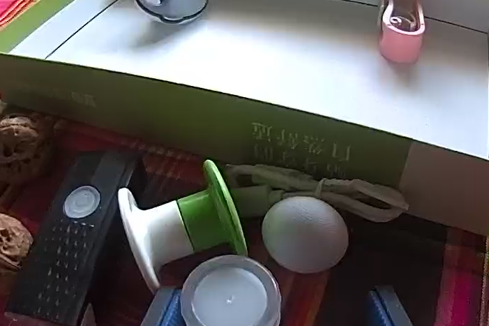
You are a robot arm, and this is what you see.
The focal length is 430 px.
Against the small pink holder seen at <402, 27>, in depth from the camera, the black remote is closer.
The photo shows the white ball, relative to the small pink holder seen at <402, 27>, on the left.
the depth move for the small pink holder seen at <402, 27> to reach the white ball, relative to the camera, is closer
